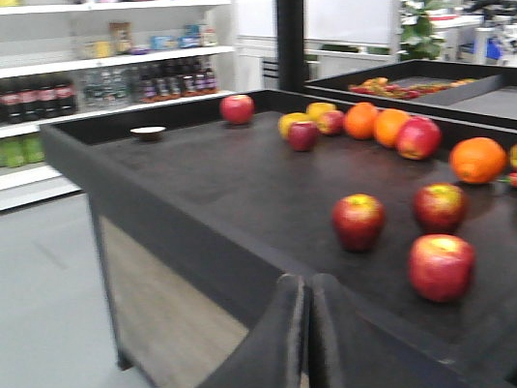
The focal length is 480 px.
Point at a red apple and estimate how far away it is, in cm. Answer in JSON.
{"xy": [419, 135], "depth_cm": 105.9}
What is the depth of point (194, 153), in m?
1.184
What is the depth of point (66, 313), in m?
1.752
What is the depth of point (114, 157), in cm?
117.2
